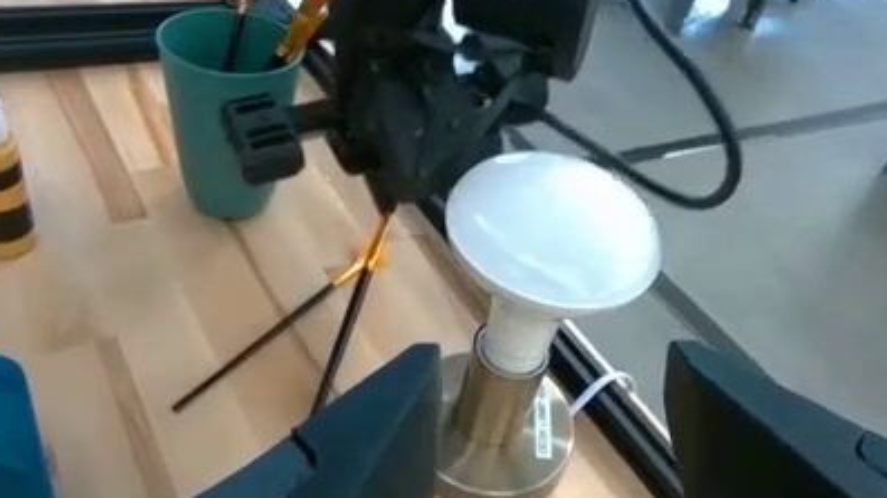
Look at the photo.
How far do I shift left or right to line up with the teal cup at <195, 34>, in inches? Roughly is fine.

left 8 inches

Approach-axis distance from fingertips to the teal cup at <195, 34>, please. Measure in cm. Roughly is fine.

39 centimeters

